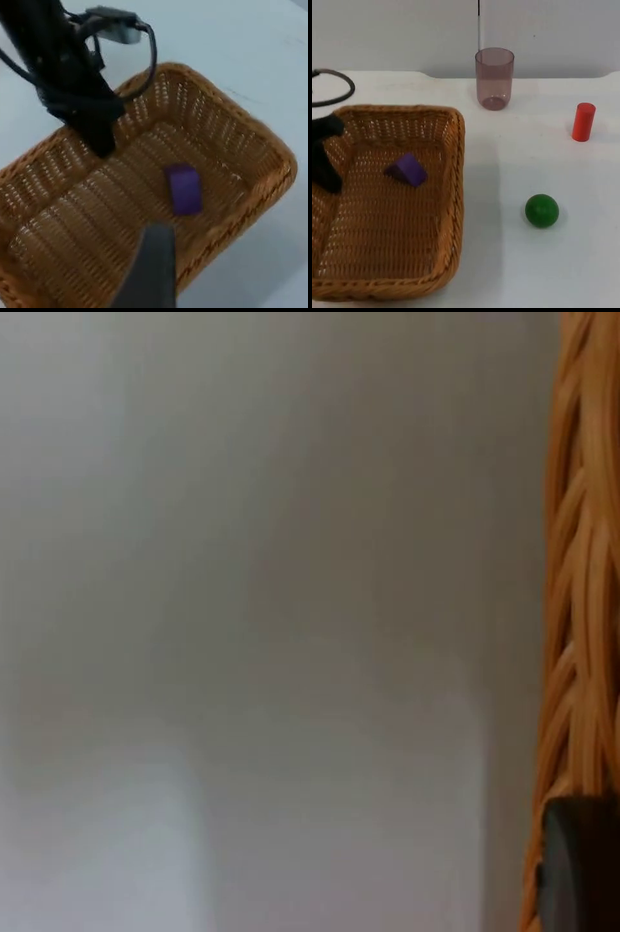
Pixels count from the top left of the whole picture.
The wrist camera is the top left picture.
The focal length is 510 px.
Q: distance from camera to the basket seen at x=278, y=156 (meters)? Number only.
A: 0.526
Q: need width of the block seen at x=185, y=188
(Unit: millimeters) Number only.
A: 33
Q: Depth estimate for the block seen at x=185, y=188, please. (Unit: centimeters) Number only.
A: 54.4
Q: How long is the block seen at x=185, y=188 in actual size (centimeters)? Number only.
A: 5.8
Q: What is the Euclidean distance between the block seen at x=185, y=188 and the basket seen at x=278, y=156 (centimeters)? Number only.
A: 10.2
